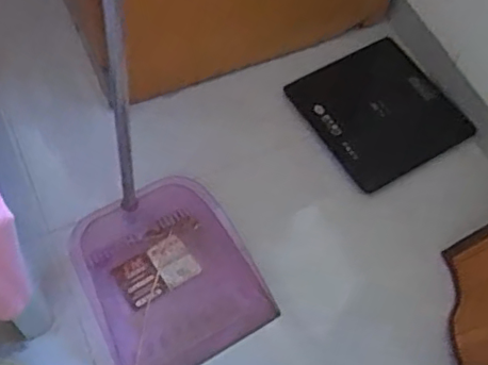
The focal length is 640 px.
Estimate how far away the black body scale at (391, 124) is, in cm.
116.5
